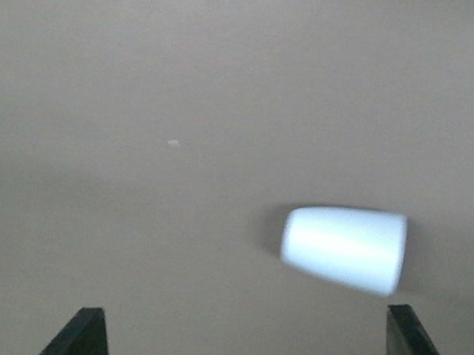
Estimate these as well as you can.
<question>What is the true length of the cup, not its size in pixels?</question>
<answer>I'd say 4.5 inches.</answer>
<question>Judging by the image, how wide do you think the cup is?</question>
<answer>3.0 inches or so.</answer>
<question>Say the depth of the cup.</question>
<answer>The camera is 17.6 inches from the cup.</answer>
